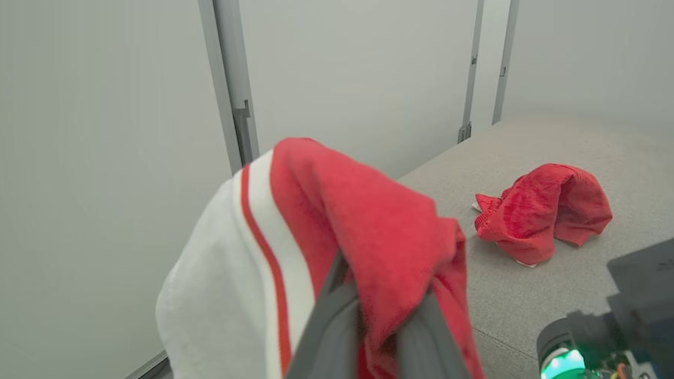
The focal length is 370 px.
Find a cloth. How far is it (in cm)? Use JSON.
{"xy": [305, 204], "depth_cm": 10.1}
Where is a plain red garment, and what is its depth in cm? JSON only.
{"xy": [553, 206], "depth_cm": 46.4}
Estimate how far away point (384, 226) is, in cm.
8.2
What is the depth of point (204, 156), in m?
0.677
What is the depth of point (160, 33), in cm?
55.6
